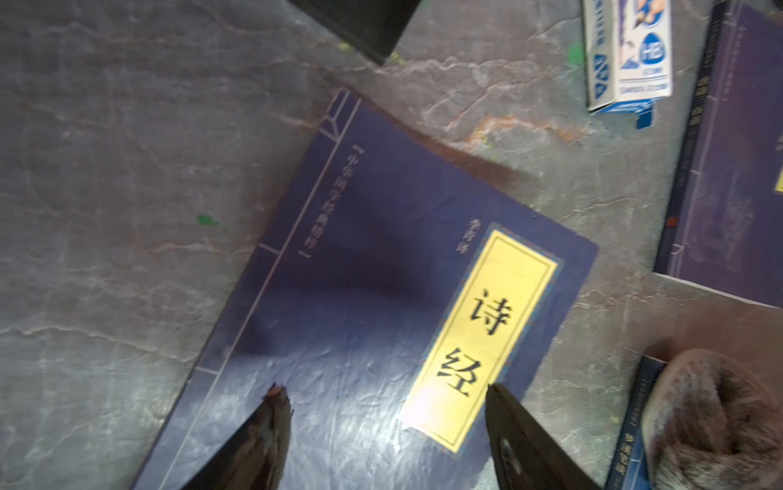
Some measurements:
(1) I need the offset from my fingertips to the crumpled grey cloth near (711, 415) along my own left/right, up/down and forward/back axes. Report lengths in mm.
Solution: Right 228 mm, down 101 mm, forward 59 mm.
